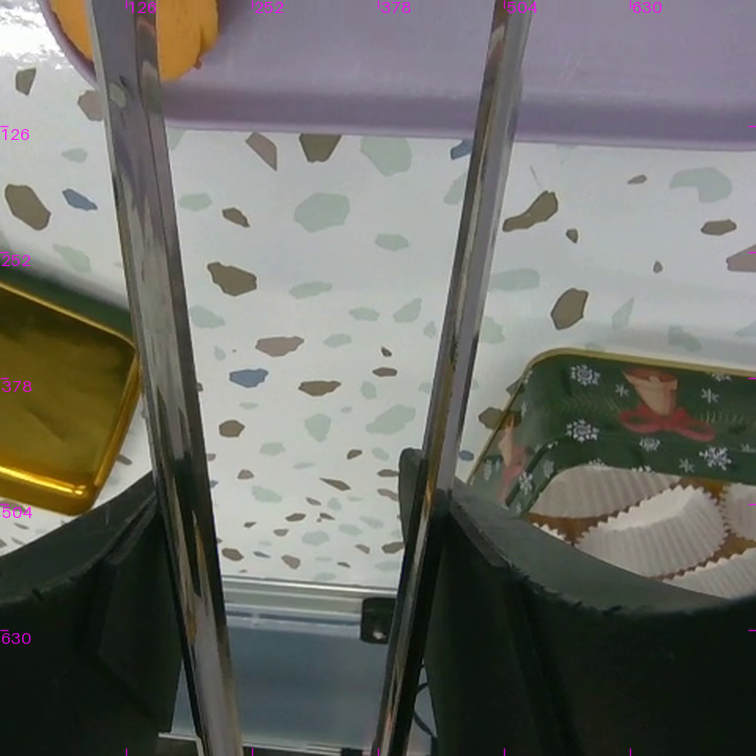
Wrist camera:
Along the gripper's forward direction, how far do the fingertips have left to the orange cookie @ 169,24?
8.6 cm

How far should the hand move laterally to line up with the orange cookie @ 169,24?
3.3 cm left

